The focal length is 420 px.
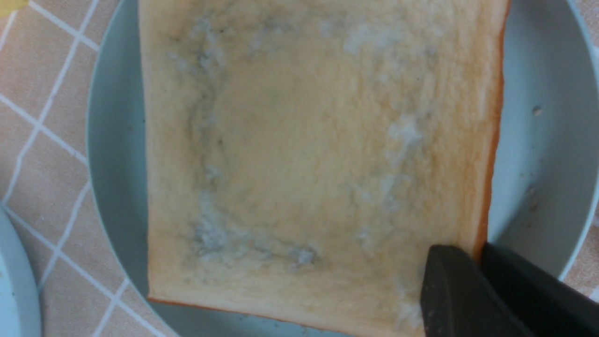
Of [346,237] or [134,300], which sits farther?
[134,300]

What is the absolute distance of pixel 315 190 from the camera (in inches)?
4.94

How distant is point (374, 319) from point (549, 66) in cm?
10.6

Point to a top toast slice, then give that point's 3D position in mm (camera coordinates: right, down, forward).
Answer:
[318, 154], at (5, -6, 125)

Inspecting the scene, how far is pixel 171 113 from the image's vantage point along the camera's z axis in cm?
14.1

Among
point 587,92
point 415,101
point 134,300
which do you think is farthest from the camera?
point 134,300

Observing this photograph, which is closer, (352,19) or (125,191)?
(352,19)

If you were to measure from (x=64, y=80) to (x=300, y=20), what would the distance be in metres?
0.147

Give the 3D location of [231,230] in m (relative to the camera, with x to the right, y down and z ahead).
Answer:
(-0.022, 0.018, 0.134)

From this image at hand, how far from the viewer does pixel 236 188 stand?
0.441 ft

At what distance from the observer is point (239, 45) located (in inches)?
5.11

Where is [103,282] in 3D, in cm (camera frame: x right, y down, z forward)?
(-9.9, 5.4, 21.2)

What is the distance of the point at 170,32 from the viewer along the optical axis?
0.135 m

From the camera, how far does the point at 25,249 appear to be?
0.732ft

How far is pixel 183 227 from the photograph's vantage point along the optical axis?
14.0cm

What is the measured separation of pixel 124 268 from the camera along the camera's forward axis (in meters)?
0.178
